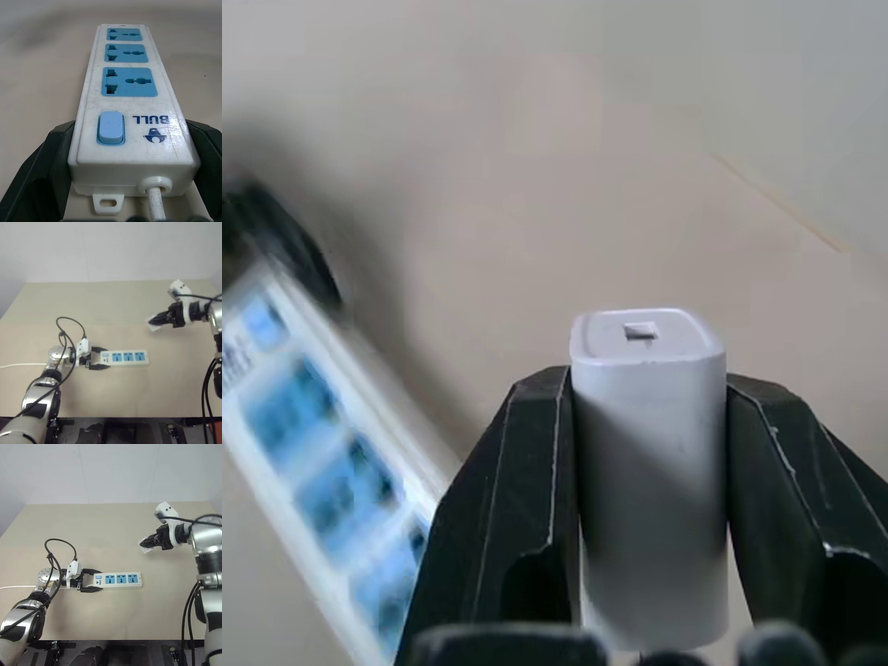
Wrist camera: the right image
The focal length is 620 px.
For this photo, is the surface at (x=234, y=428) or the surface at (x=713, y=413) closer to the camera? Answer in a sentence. The surface at (x=234, y=428) and the surface at (x=713, y=413) differ in depth, and the closer of them is the surface at (x=713, y=413).
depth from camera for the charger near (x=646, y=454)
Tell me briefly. The charger near (x=646, y=454) is at a depth of 8.1 cm.
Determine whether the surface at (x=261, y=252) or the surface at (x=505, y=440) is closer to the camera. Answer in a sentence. Measured from the camera, the closer of the surface at (x=261, y=252) and the surface at (x=505, y=440) is the surface at (x=505, y=440).
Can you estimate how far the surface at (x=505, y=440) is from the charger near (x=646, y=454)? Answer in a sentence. The distance of the charger near (x=646, y=454) from the surface at (x=505, y=440) is about 2.0 cm.
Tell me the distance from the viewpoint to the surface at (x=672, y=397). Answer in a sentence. From where the picture was taken, the surface at (x=672, y=397) is about 8.0 cm away.
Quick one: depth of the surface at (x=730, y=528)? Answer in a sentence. Measured from the camera, the surface at (x=730, y=528) is 8.3 cm away.
